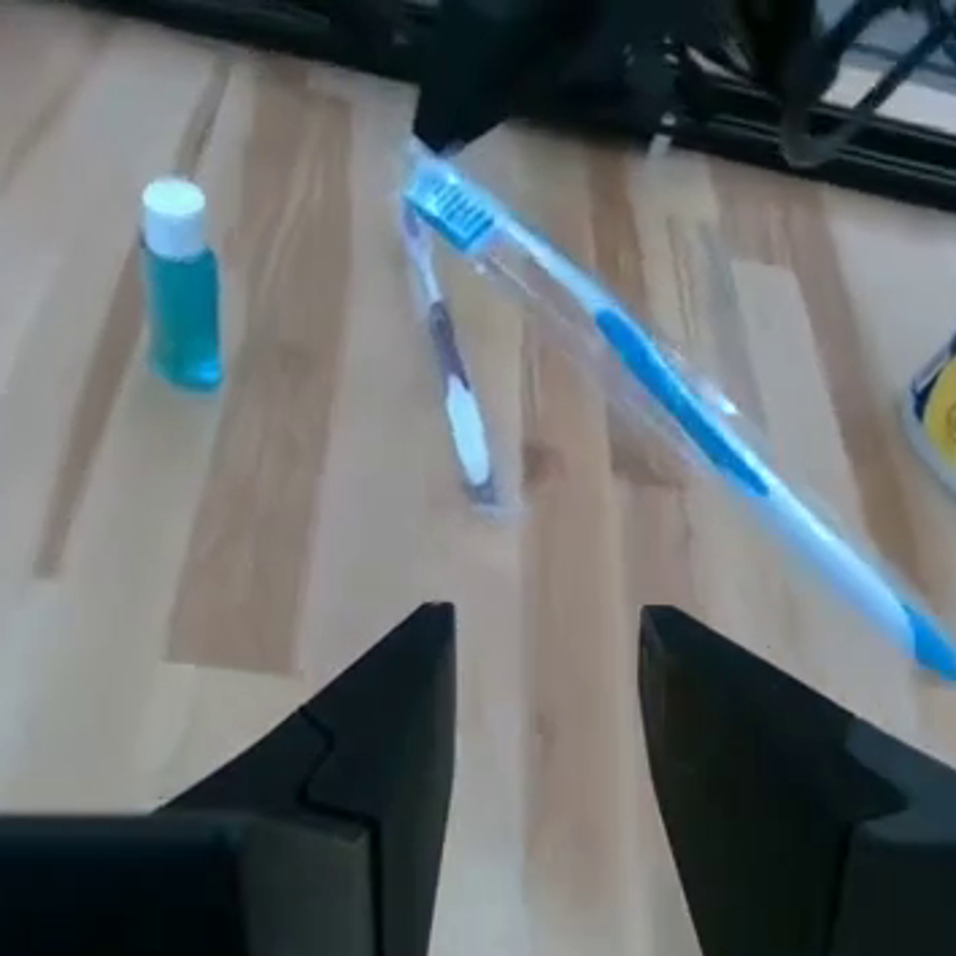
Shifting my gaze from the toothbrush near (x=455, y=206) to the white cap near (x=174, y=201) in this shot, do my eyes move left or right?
Left.
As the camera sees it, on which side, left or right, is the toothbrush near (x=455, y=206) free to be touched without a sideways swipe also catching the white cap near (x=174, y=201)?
Right.
